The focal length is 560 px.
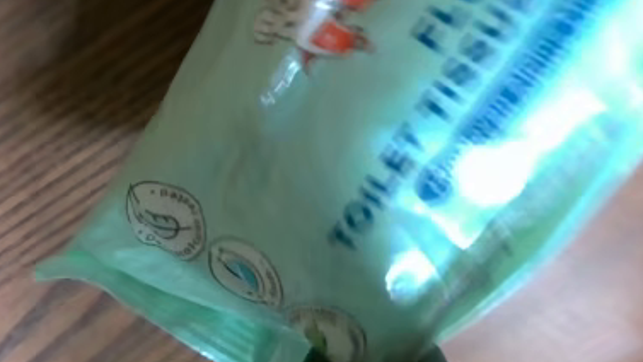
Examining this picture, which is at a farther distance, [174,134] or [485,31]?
[174,134]

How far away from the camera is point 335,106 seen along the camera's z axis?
81mm

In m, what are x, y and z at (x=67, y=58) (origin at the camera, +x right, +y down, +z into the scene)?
(-0.048, -0.023, 0.108)

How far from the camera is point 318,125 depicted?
0.08m

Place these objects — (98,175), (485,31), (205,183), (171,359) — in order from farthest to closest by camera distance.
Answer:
(171,359)
(98,175)
(205,183)
(485,31)

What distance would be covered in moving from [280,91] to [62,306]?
96 millimetres

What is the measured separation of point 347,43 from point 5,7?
0.210 feet

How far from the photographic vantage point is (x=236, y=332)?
0.367 ft

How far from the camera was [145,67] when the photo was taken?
0.11 m

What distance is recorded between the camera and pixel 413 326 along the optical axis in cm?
8.6

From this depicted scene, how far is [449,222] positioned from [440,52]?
0.083ft

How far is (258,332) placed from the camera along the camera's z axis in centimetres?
11.2

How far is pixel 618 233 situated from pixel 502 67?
12.3cm

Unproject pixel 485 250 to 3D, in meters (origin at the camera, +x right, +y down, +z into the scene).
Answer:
(0.025, 0.011, 0.084)

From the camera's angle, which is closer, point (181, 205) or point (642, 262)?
point (181, 205)

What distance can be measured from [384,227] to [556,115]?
1.18 inches

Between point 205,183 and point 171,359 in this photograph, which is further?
point 171,359

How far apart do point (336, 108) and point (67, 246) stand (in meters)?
0.08

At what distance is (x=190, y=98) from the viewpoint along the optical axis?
0.10m

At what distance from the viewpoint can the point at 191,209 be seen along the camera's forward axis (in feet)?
0.32

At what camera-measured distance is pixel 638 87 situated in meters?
0.08

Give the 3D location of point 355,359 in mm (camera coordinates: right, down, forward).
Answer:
(6, 29, 89)

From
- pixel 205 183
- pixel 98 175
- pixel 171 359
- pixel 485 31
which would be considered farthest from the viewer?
pixel 171 359
